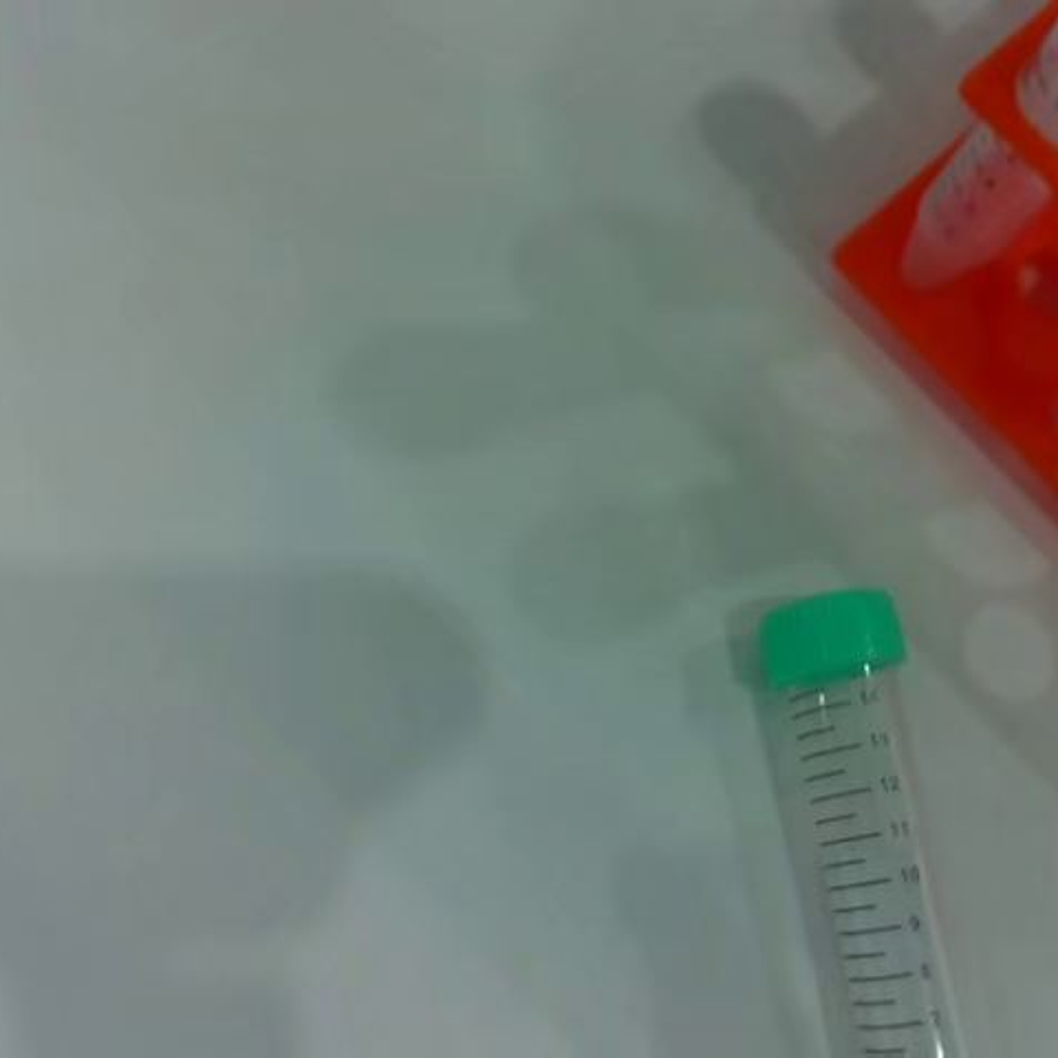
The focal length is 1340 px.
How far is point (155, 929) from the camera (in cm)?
15.5
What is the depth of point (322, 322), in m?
0.183
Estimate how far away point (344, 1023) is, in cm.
15.7
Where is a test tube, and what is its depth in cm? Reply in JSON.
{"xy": [832, 649], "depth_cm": 17.5}
